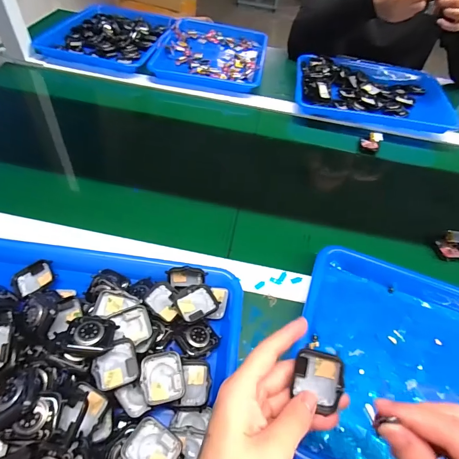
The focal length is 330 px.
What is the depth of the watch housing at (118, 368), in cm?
29.9
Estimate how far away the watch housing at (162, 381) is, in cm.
30.3
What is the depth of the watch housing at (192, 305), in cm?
36.3
